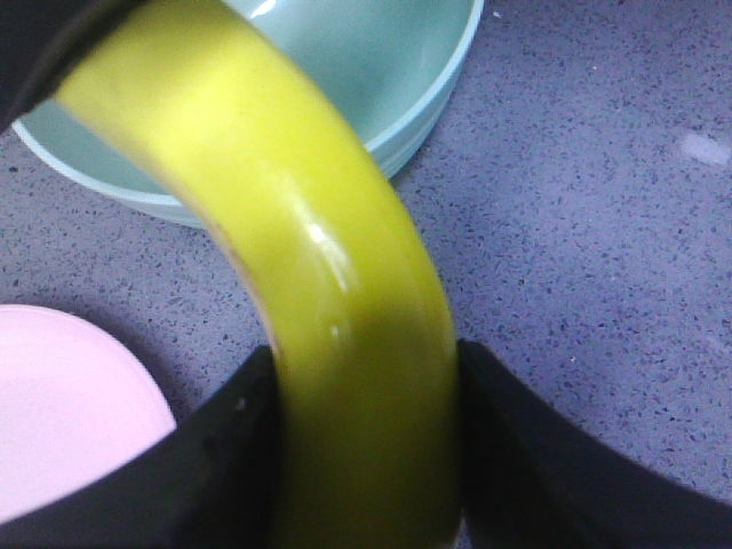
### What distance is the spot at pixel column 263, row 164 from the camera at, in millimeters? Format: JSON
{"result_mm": 96}

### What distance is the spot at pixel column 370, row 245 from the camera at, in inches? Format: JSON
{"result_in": 4}

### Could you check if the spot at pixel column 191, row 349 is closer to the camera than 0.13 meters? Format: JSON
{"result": false}

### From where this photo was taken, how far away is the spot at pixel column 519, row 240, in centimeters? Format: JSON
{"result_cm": 27}

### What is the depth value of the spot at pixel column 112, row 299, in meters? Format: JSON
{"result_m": 0.27}

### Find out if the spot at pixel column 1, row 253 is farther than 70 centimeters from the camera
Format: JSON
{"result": false}

